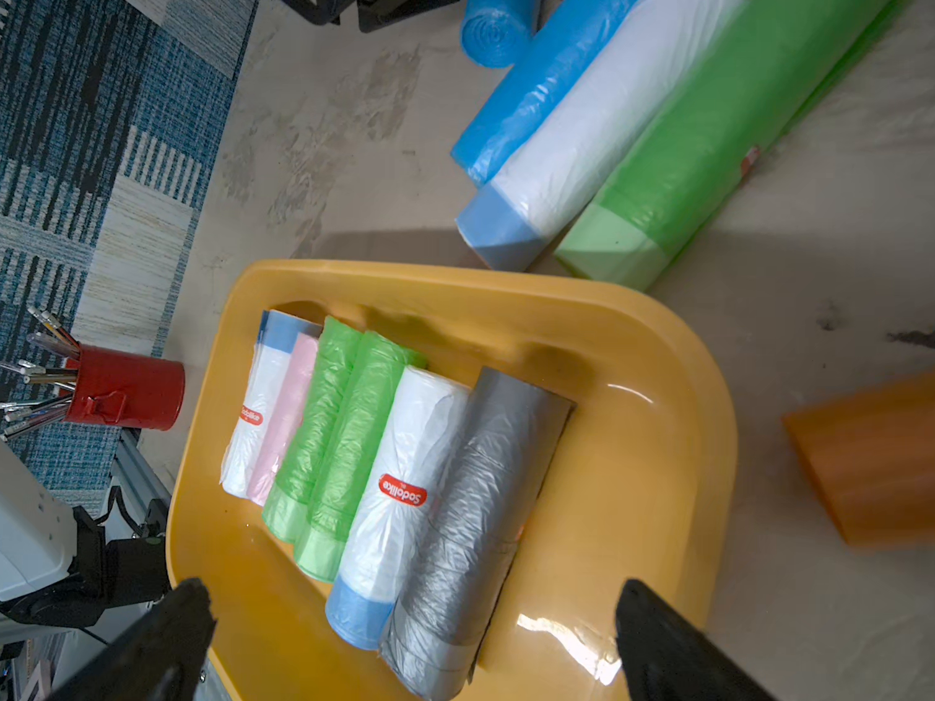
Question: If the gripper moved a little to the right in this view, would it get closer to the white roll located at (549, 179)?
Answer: yes

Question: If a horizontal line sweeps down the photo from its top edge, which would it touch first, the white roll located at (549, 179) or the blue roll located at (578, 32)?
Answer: the blue roll

